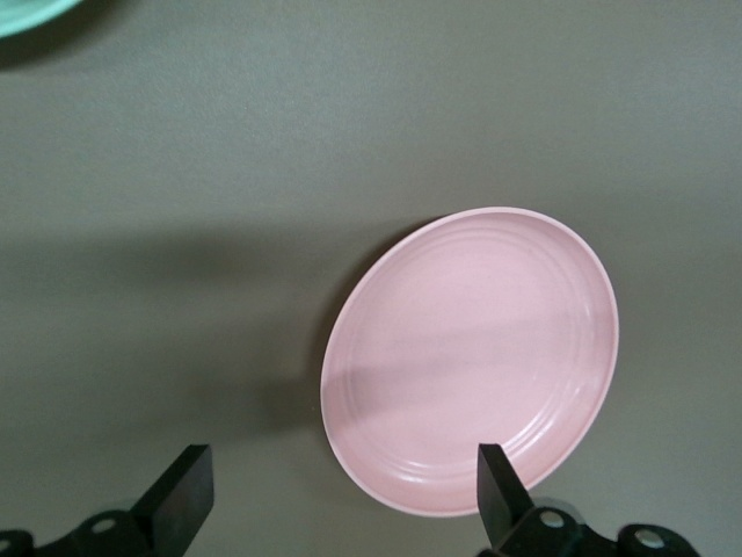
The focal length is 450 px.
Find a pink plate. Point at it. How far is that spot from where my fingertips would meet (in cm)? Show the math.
Where the fingertips would meet: pixel (346, 453), depth ~ 16.4 cm
Pink plate: pixel (475, 337), depth ~ 28.7 cm
Ahead = object depth - fingertip depth = 28.7 - 16.4 = 12.3 cm
Right of the fingertips ~ 7.5 cm
Down from the fingertips ~ -2.8 cm
Distance = sqrt(ahead**2 + right**2 + down**2) = sqrt(12.3**2 + 7.5**2 + (-2.8)**2) = 14.7 cm
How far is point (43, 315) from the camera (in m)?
0.21
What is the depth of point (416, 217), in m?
0.26
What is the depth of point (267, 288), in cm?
24.2
